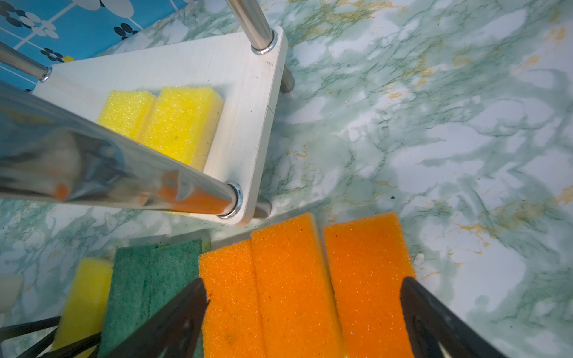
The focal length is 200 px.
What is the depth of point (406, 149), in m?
0.205
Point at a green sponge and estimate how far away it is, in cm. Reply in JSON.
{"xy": [154, 271], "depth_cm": 23.9}
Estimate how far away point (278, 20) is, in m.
0.310
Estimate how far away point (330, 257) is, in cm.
18.2
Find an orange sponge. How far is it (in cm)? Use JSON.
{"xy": [301, 326], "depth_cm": 17.2}
